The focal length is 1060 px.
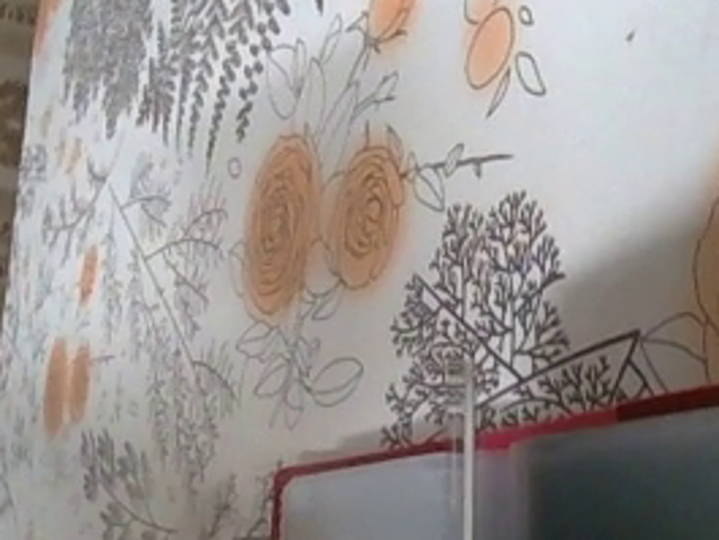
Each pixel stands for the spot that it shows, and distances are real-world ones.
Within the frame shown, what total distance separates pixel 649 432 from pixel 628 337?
0.78 inches

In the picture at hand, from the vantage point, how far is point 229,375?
24.7 centimetres

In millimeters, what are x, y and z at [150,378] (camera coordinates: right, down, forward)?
(-58, 31, 304)

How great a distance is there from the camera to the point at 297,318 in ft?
0.714

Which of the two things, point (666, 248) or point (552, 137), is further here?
point (552, 137)

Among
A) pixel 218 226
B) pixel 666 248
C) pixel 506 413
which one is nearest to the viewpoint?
pixel 666 248

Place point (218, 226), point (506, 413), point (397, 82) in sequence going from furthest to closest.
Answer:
point (218, 226), point (397, 82), point (506, 413)

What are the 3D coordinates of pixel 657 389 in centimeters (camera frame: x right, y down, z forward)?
(3.5, 1.4, 12.0)

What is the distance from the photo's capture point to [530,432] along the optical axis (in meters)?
0.133

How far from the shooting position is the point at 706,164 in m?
0.119

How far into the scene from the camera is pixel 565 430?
128 mm

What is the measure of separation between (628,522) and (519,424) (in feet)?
0.094

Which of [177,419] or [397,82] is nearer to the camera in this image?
[397,82]

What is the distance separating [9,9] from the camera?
0.627 meters

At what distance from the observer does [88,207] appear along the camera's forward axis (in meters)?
0.403

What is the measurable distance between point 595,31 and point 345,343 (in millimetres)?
77

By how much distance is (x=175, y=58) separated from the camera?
0.325 meters

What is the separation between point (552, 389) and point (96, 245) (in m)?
0.272

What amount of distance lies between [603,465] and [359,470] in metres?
0.054

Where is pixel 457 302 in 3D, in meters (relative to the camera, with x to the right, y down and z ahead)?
(0.015, 0.005, 0.163)

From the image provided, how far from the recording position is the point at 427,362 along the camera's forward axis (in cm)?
16.9

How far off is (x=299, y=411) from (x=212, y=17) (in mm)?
131
